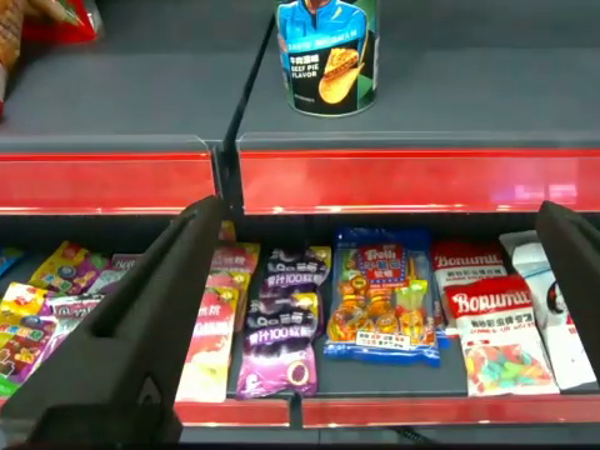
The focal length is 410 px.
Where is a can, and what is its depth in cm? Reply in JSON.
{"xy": [328, 35], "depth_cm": 23.7}
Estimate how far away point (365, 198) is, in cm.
25.7
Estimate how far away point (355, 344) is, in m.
0.564
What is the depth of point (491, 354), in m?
0.565
